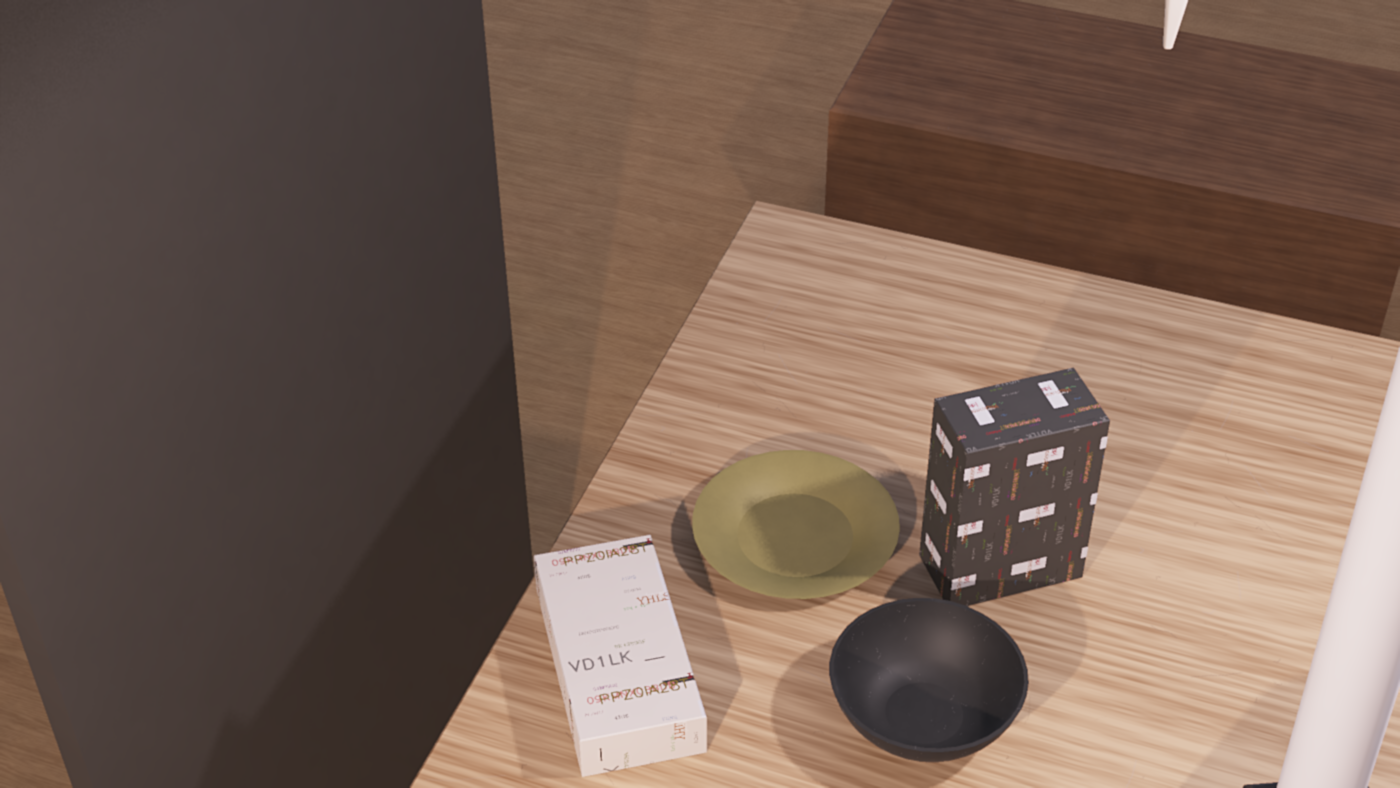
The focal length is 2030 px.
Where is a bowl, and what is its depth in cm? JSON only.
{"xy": [928, 678], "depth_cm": 140.9}
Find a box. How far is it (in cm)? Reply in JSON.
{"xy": [619, 656], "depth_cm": 138.1}
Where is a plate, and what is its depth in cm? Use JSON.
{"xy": [795, 524], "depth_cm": 152.1}
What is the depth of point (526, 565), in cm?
228.0
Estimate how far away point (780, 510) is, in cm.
153.2
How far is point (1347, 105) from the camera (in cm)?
270.5
